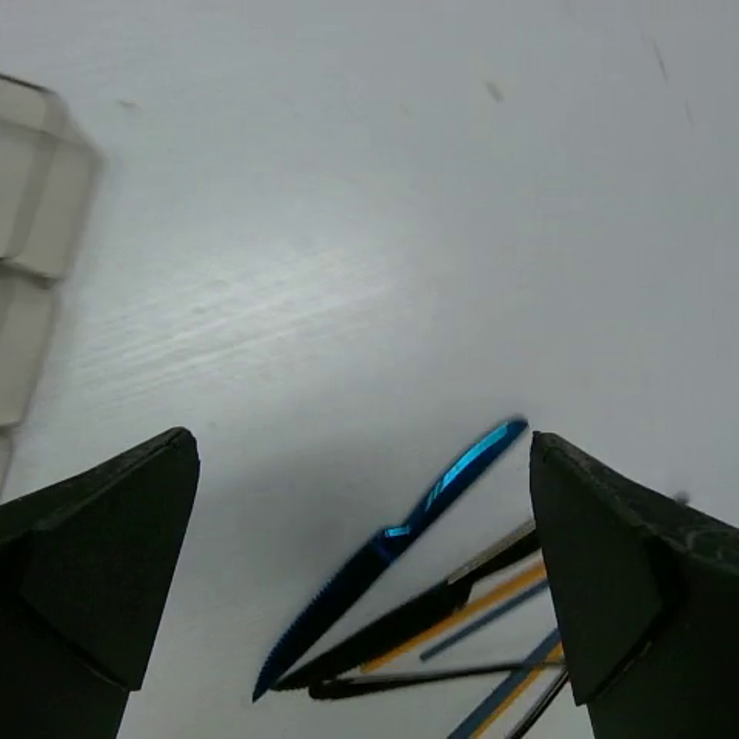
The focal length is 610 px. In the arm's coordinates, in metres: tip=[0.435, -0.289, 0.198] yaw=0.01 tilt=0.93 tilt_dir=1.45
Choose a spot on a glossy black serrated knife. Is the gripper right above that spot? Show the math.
Glossy black serrated knife: pixel (354, 578)
Where the gripper would land: (318, 418)
Offset right in the image: about 0.020 m
Offset up in the image: about -0.089 m
Image right, in the arm's axes = (cos(yaw), sin(yaw)) = (cos(0.01), sin(0.01)) = (1.000, 0.010)
Image up, in the arm's axes = (-sin(yaw), cos(yaw)) = (-0.010, 1.000)
Move = offset right * image right + offset up * image up = 0.020 * (1.000, 0.010) + (-0.089) * (-0.010, 1.000) = (0.021, -0.089) m
Goal = tip + move = (0.435, -0.289) + (0.021, -0.089) = (0.456, -0.378) m
Length of the move = sqrt(0.021^2 + (-0.089)^2) = 0.091 m
Lined up (within 0.02 m)? 0.091 >= 0.02, so no
